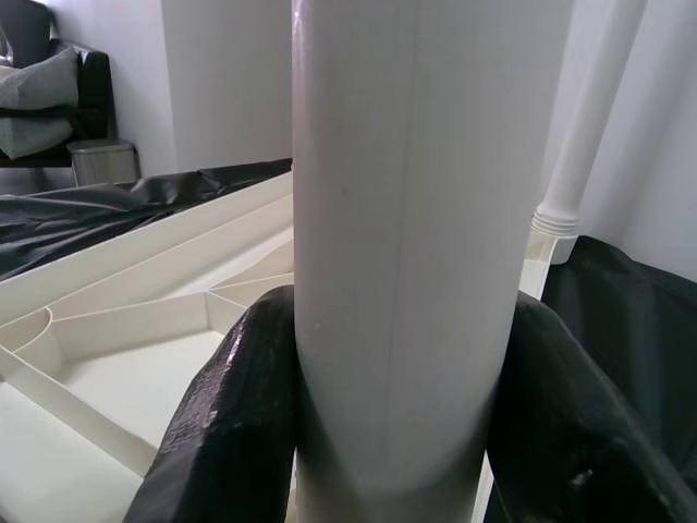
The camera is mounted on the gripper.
Seen from the camera, point (354,482) lies at a depth of 0.067 m.
The depth at point (606,80) is 0.419 m.
The camera sees point (509,323) at a depth of 0.064 m.
Along the camera's viewing axis, point (304,55) is 0.058 m out.
From the lens, point (365,448) is about 0.065 m away.
The distance of point (365,448) from point (304,55) is about 0.056 m.
